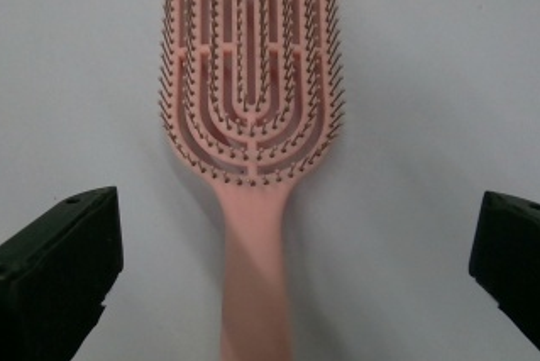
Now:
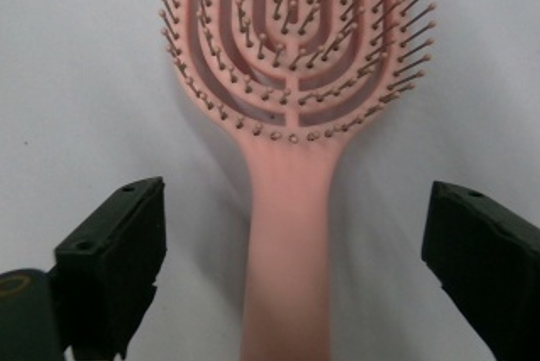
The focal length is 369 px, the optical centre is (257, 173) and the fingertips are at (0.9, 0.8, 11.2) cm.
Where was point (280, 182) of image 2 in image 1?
[247, 220]
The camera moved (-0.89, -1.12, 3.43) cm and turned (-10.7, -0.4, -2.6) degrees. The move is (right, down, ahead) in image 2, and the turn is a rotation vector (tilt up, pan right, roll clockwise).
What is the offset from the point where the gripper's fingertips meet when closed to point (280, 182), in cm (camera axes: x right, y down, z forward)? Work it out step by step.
In image 1: (247, 220)
Lens distortion: small
Corrected for the turn = (247, 220) rotated by (10.7, 0.4, 2.6) degrees = (249, 150)
Disparity in y = 150 - 182 = -32 px
Pixels from centre = 150 - 173 = -23 px
Depth = (focal length × move down - pixels from centre × move ahead) / disparity = (369 × (-1.12) - (-23) × 3.43) / (-32) = (-413.28 - (-78.89)) / (-32) = -334.39 / (-32) = 10.4 cm
Right of the camera = (x - centre x) × depth / focal length = (280 - 257) × 10.4 / 369 = 0.6 cm
Down from the camera = (y - centre y) × depth / focal length = (182 - 173) × 10.4 / 369 = 0.3 cm
Offset = (right, down, depth) - fingertips = (0.6, 0.3, 10.4) - (0.9, 0.8, 11.2) = (-0.3, -0.5, -0.8) cm
Between the fingers? yes
